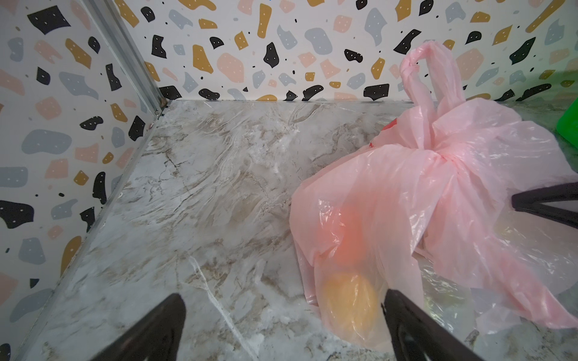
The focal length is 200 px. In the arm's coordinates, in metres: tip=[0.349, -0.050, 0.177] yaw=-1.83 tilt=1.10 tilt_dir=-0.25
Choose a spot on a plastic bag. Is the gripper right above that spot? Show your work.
Plastic bag: at (424, 187)
Spot straight below the gripper: (288, 328)
Error right in the image ≈ 0.103 m
Error up in the image ≈ 0.074 m
Image right, in the arm's axes = (cos(yaw), sin(yaw)) = (cos(-1.83), sin(-1.83)) = (-0.256, -0.967)
Image up, in the arm's axes = (-sin(yaw), cos(yaw)) = (0.967, -0.256)
Move = error right * image right + error up * image up = 0.103 * (-0.256, -0.967) + 0.074 * (0.967, -0.256) = (0.045, -0.119) m
Target = tip + move = (0.349, -0.050) + (0.045, -0.119) = (0.394, -0.169) m
Length of the move = sqrt(0.045^2 + (-0.119)^2) = 0.127 m
Lined up (within 0.02 m)? 0.127 >= 0.02, so no
